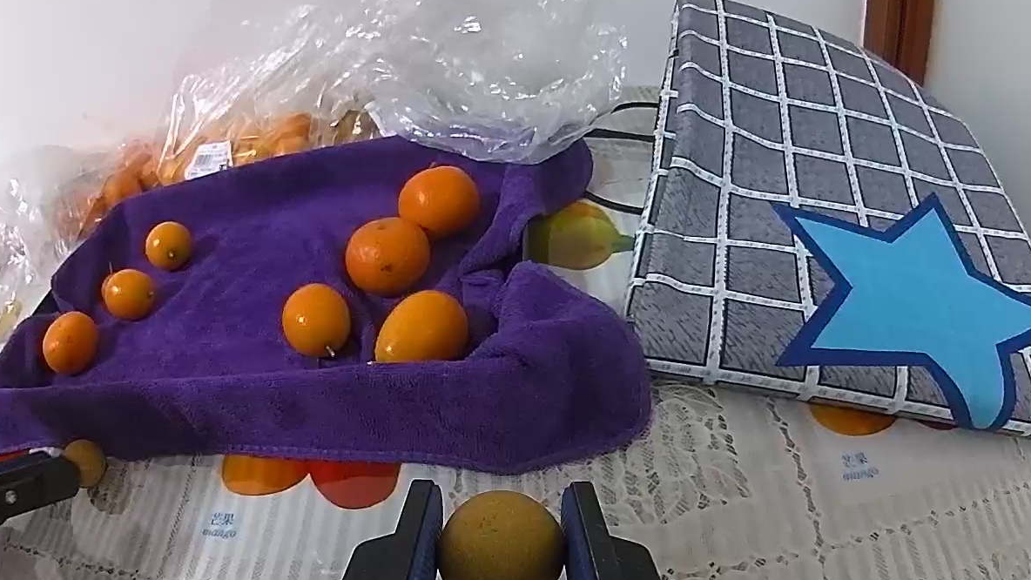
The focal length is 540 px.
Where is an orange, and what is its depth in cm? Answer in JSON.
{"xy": [387, 252], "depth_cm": 24.4}
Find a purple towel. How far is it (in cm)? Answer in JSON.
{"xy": [551, 382], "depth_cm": 17.6}
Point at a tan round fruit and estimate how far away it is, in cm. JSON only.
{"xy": [82, 453], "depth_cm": 19.6}
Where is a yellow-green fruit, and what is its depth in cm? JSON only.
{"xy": [498, 548], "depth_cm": 10.6}
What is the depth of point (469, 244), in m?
0.278
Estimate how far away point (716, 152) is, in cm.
25.8
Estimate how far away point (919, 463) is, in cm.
16.1
